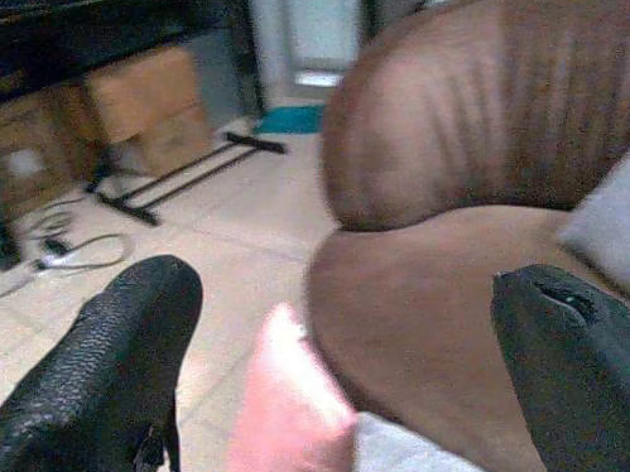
**Question:** Give me the depth of the point at (571,418). Reply in plain English.
**Answer:** In camera coordinates, the point at (571,418) has a depth of 7 cm.

**Question:** Can you tell how far the point at (414,34) is from the camera? Reply in plain English.
**Answer:** The point at (414,34) has a depth from the camera of 88 cm.

**Question:** dist the point at (427,287) to the point at (386,150)? Reply in plain English.
**Answer:** The straight-line distance between the point at (427,287) and the point at (386,150) is 25 cm.

**Question:** Guess how far the point at (427,287) is from the lens. Reply in plain English.
**Answer:** Seen from the camera, the point at (427,287) lies at a depth of 73 cm.

